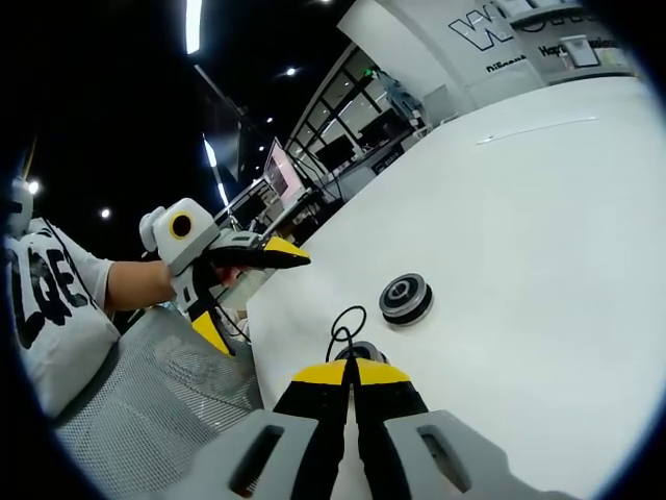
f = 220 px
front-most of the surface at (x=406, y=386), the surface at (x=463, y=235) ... The surface at (x=406, y=386).
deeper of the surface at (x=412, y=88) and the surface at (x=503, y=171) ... The surface at (x=412, y=88).
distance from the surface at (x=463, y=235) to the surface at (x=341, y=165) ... 2.588 meters.
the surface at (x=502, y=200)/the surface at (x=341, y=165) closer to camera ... The surface at (x=502, y=200).
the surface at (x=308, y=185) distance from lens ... 0.775 meters.
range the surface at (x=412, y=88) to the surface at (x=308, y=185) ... 2.140 meters.
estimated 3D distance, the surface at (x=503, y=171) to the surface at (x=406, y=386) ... 0.294 meters.
